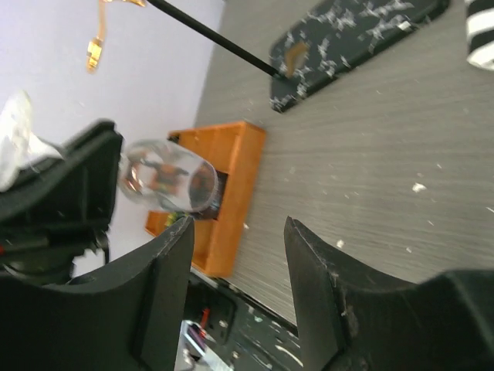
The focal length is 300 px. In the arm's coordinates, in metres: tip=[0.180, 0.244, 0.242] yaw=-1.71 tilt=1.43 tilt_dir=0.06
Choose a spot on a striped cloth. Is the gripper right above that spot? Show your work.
Striped cloth: pixel (479, 31)
Going straight down, the gripper lands at: (441, 273)
Error right in the picture: about 0.095 m
Error up in the picture: about 0.198 m
Picture right, in the arm's axes = (cos(yaw), sin(yaw)) = (cos(-1.71), sin(-1.71)) = (-0.139, -0.990)
Picture up, in the arm's axes = (-sin(yaw), cos(yaw)) = (0.990, -0.139)
Move = error right * picture right + error up * picture up = 0.095 * (-0.139, -0.990) + 0.198 * (0.990, -0.139) = (0.183, -0.122) m
New position = tip + move = (0.180, 0.244) + (0.183, -0.122) = (0.363, 0.122) m
Distance to move = sqrt(0.183^2 + (-0.122)^2) = 0.220 m
Lined up (within 0.02 m)? 0.220 >= 0.02, so no
